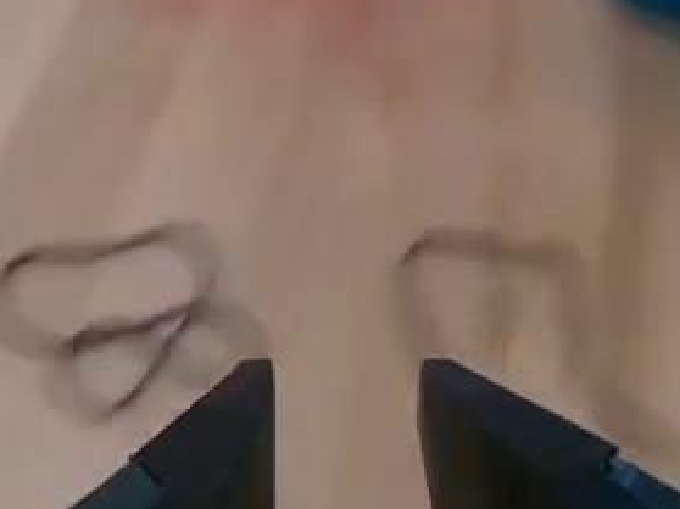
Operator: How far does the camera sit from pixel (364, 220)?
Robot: about 30.2 cm
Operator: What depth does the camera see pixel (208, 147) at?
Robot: about 29.6 cm
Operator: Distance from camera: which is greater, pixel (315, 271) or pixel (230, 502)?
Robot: pixel (315, 271)
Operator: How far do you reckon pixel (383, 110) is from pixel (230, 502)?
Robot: about 27.5 cm
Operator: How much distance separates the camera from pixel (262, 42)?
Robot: about 32.6 cm
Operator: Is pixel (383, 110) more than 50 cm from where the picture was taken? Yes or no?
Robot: no
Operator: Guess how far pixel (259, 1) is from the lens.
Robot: about 33.6 cm
